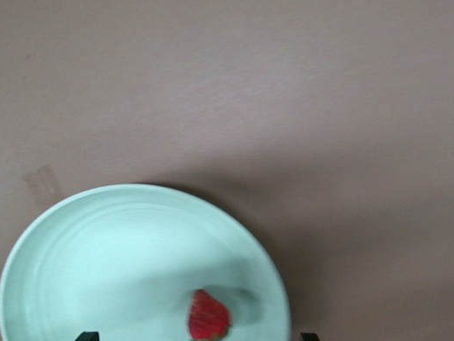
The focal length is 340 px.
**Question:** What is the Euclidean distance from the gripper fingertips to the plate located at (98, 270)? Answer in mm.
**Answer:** 111 mm.

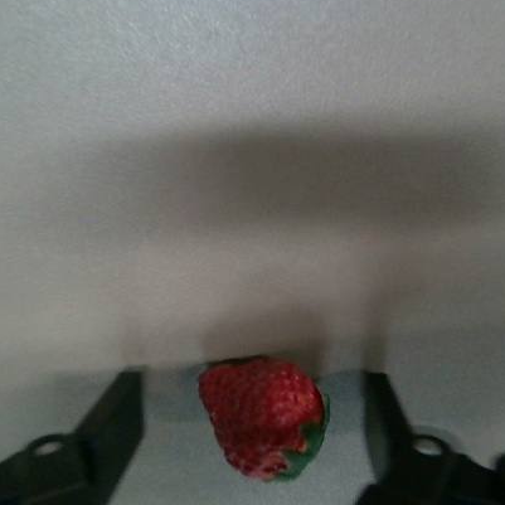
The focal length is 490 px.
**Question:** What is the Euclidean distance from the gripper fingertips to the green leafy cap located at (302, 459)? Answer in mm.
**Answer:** 40 mm.

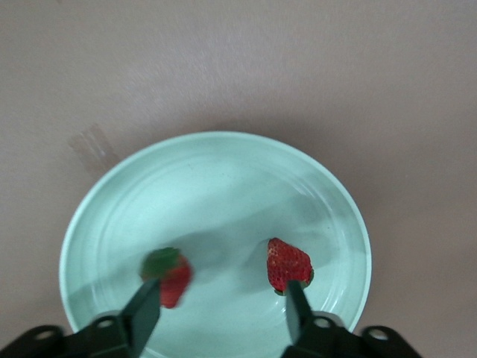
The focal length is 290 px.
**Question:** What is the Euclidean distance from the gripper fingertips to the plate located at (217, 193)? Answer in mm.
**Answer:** 62 mm.

